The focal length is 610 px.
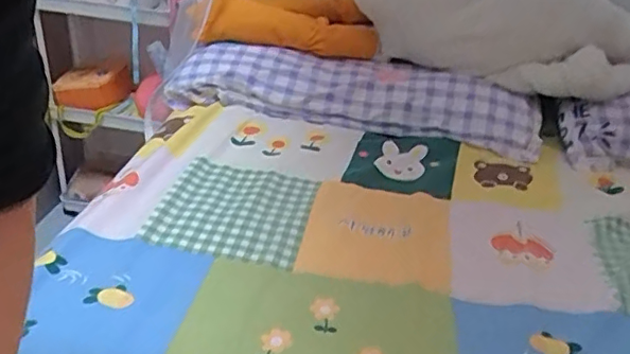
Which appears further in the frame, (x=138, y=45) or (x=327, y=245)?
(x=138, y=45)

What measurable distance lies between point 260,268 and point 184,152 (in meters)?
0.267

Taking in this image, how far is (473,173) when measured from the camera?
0.946 metres

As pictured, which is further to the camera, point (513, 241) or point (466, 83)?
point (466, 83)

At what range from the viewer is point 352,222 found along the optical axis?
822 millimetres

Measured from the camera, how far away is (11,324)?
0.400 m

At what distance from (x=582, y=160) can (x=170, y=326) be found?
27.10 inches

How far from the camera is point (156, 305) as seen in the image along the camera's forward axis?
664 mm

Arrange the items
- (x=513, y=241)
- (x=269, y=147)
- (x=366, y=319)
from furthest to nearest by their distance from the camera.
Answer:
(x=269, y=147), (x=513, y=241), (x=366, y=319)

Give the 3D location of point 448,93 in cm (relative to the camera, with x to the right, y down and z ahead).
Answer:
(20.9, -13.1, 95.5)

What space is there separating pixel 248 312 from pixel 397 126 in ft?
1.440

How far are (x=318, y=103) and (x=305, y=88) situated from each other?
33 mm

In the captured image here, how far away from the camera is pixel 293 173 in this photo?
89.5 cm

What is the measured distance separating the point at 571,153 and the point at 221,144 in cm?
55.2

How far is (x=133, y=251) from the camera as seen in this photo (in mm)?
725

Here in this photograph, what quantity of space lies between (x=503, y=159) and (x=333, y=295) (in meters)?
0.409

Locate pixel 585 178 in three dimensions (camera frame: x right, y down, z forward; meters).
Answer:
(0.455, 0.003, 1.022)

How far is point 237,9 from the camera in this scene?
42.62 inches

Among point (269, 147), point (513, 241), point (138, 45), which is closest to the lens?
point (513, 241)

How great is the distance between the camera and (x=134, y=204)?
0.809 metres

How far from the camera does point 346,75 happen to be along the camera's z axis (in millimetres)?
1042

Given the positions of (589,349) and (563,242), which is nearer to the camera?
(589,349)

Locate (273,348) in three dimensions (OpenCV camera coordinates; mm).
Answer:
(-43, 177, 630)
